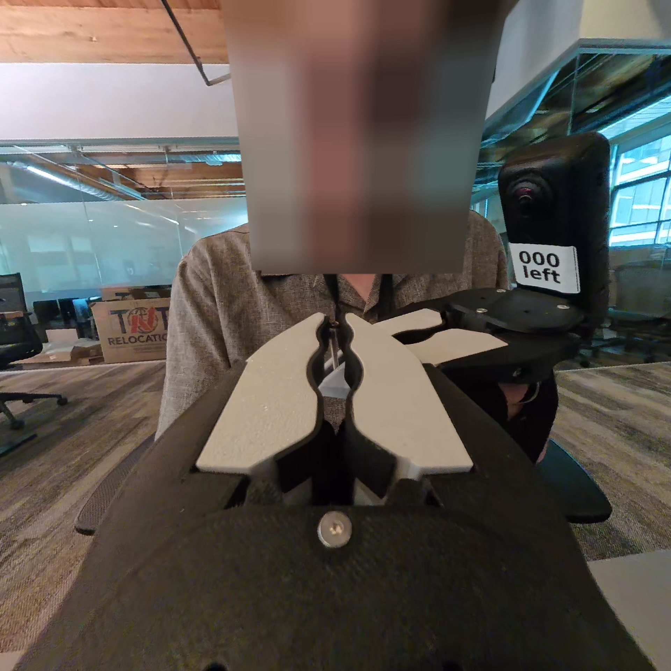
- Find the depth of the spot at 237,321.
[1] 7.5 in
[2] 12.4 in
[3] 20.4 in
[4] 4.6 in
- 2
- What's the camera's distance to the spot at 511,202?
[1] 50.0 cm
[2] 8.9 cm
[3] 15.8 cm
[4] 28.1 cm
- 3
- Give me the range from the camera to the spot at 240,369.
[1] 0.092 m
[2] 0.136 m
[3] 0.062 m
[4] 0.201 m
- 1
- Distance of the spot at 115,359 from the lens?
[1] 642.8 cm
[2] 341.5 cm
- 2
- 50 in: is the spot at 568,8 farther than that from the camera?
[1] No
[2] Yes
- 2
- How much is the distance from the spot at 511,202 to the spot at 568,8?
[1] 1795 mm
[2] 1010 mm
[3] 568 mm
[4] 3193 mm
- 4
